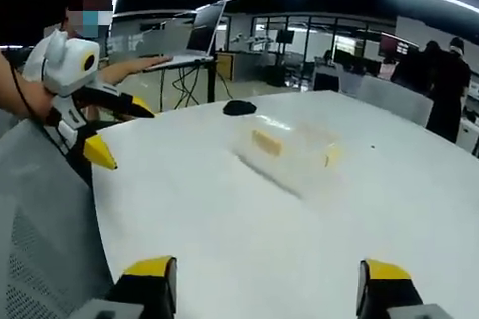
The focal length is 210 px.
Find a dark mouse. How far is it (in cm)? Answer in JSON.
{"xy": [236, 107], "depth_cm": 60.6}
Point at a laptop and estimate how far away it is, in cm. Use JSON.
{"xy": [207, 17], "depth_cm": 73.5}
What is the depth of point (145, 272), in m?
0.078
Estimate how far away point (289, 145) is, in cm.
30.1
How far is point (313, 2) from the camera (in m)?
4.492
